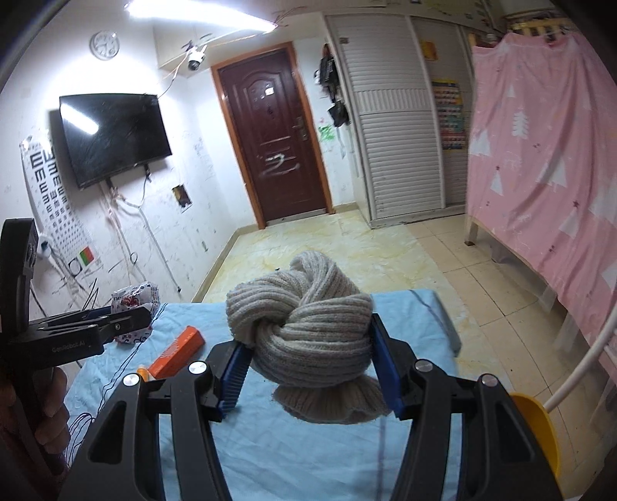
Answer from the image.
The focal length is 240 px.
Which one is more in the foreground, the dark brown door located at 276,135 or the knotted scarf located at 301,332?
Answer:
the knotted scarf
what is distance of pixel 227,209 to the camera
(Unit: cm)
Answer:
261.6 centimetres
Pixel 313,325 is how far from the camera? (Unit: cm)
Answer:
9.7 centimetres
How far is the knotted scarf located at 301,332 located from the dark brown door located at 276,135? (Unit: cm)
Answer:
259.8 centimetres
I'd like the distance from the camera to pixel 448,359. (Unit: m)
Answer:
0.192 metres
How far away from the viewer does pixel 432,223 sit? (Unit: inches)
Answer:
77.8 inches
